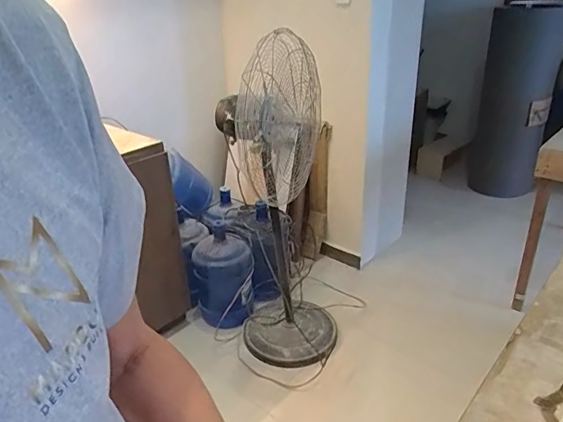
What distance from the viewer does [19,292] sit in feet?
0.660

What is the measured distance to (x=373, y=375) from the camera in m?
1.992

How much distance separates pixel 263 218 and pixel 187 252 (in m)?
0.391

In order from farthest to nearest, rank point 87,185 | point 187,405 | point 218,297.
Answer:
point 218,297 > point 187,405 > point 87,185

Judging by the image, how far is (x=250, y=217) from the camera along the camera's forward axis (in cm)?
226.1

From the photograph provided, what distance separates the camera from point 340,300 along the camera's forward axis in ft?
7.717

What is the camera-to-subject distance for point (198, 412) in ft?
1.265

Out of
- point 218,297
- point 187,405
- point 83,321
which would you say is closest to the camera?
point 83,321

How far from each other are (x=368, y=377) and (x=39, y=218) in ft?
6.450

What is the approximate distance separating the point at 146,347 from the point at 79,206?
0.199 meters

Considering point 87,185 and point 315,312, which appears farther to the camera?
point 315,312

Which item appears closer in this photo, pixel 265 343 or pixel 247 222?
pixel 265 343

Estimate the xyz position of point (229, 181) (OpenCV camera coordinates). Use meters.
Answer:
(-0.297, -0.171, 2.612)

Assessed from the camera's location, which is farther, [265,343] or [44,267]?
[265,343]

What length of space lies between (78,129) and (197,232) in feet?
6.452

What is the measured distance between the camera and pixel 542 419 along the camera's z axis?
622 millimetres

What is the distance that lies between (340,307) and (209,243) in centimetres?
73.6

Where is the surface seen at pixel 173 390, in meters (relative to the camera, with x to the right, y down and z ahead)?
(-0.093, 0.154, 0.392)

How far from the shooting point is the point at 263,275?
2093 mm

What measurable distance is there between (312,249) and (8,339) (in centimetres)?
253.9

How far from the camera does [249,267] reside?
205.1 centimetres

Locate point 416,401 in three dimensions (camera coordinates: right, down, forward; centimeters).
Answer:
(56.5, 79.3, 190.7)

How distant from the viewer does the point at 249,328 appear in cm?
209.2
